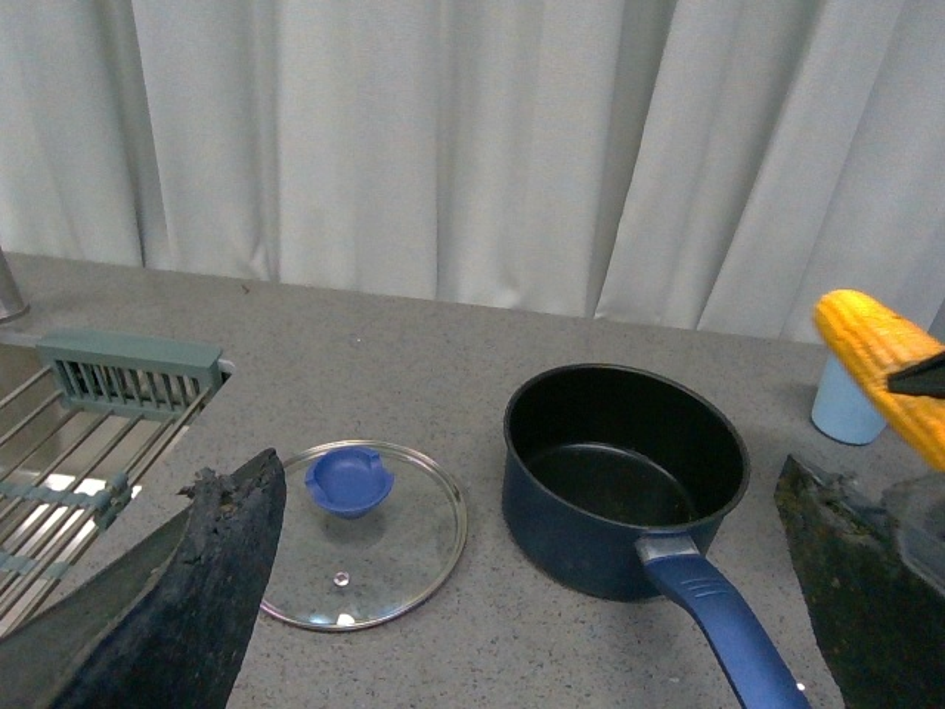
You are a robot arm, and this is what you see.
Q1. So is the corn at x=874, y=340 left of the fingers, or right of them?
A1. right

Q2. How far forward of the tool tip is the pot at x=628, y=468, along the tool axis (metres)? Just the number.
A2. 0.303

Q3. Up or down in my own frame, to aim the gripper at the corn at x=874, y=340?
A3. down

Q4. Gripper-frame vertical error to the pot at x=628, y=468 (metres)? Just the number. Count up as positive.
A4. -0.256

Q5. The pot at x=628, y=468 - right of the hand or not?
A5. yes

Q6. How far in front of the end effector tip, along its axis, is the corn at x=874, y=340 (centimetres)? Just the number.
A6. 19.1

